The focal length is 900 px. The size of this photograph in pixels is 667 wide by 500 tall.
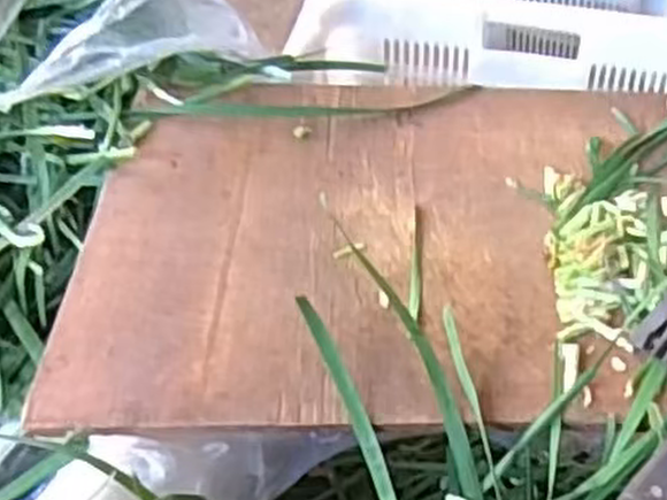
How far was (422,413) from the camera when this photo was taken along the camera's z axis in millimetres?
575

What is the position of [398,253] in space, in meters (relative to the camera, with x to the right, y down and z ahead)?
(0.050, 0.002, 0.679)

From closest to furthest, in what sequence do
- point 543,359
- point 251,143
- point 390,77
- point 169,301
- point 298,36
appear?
point 543,359
point 169,301
point 251,143
point 298,36
point 390,77

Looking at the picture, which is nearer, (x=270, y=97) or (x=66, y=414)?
(x=66, y=414)

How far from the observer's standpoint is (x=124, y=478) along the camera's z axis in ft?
1.864

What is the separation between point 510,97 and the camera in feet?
2.651

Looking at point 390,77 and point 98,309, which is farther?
point 390,77

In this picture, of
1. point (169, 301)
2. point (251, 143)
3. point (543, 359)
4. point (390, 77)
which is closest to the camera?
point (543, 359)

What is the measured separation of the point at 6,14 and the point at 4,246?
0.604 ft

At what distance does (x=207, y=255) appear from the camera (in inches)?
27.30

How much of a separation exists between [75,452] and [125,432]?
31 millimetres

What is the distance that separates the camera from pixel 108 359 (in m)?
0.636

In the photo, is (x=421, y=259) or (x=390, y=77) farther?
(x=390, y=77)

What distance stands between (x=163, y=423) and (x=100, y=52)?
1.045 feet

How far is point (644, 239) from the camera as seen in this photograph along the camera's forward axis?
662 mm

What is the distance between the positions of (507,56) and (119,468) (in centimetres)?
62.3

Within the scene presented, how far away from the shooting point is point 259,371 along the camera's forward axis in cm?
61.6

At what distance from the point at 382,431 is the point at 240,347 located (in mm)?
115

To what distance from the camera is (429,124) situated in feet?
2.571

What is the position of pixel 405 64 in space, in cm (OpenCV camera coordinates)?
(8.2, -20.9, 100.9)

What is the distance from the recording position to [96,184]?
0.773 meters

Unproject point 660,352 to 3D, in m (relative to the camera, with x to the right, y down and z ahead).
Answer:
(0.222, 0.070, 0.587)

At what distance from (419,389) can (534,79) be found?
0.523 m
